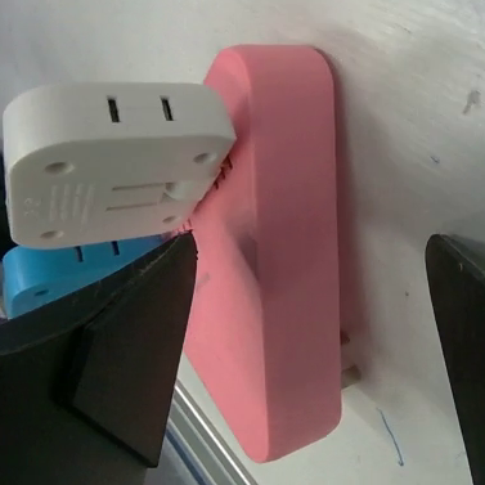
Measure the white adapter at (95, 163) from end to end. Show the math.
True size ≈ 5.4 cm
Edge pixels: (6, 168), (225, 156)
Apparent size = √((225 − 6)² + (168 − 156)²) = 219 px
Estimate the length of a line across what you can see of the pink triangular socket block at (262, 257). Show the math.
True size ≈ 13.4 cm
Edge pixels: (262, 46), (262, 461)
Apparent size = 461 − 46 = 415 px
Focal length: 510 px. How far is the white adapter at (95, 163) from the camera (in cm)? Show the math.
Distance from the camera = focal length × true size / apparent size = 510 × 5.4 / 219 = 12.6 cm
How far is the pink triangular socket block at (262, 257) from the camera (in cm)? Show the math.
Distance from the camera = focal length × true size / apparent size = 510 × 13.4 / 415 = 16.5 cm
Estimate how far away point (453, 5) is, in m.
0.125
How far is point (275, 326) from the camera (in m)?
0.157
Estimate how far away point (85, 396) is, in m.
0.078
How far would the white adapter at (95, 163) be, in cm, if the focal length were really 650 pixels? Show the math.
Distance from the camera = focal length × true size / apparent size = 650 × 5.4 / 219 = 16.0 cm
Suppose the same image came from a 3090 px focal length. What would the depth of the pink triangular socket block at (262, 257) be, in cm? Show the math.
Distance from the camera = focal length × true size / apparent size = 3090 × 13.4 / 415 = 99.8 cm
